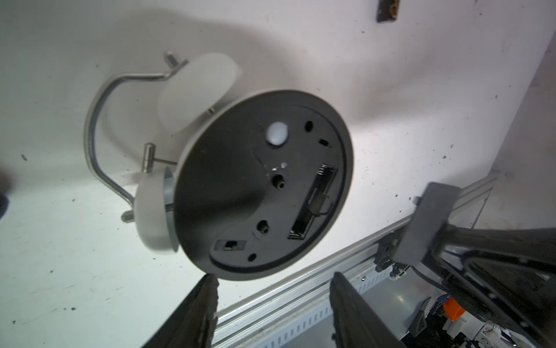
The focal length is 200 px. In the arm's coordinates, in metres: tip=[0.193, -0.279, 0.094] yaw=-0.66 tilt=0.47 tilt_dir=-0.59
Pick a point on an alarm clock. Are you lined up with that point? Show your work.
Alarm clock: pixel (261, 186)
Where the gripper would land: (250, 235)
Error right in the image ≈ 0.008 m
Error up in the image ≈ 0.032 m
Image right, in the arm's axes = (cos(yaw), sin(yaw)) = (cos(-0.66), sin(-0.66)) = (0.790, -0.613)
Image up, in the arm's axes = (-sin(yaw), cos(yaw)) = (0.613, 0.790)
Move = error right * image right + error up * image up = 0.008 * (0.790, -0.613) + 0.032 * (0.613, 0.790) = (0.026, 0.020) m
Target = tip + move = (0.193, -0.279) + (0.026, 0.020) = (0.219, -0.259) m
Distance to move = sqrt(0.026^2 + 0.020^2) = 0.033 m
Lined up (within 0.02 m)? 0.033 >= 0.02, so no
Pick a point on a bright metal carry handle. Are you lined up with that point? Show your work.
Bright metal carry handle: pixel (90, 126)
Where the gripper would land: (250, 235)
Error right in the image ≈ -0.072 m
Error up in the image ≈ 0.062 m
Image right, in the arm's axes = (cos(yaw), sin(yaw)) = (cos(-0.66), sin(-0.66)) = (0.790, -0.613)
Image up, in the arm's axes = (-sin(yaw), cos(yaw)) = (0.613, 0.790)
Move = error right * image right + error up * image up = -0.072 * (0.790, -0.613) + 0.062 * (0.613, 0.790) = (-0.019, 0.093) m
Target = tip + move = (0.193, -0.279) + (-0.019, 0.093) = (0.174, -0.186) m
Distance to move = sqrt((-0.019)^2 + 0.093^2) = 0.095 m
Lined up (within 0.02 m)? 0.095 >= 0.02, so no
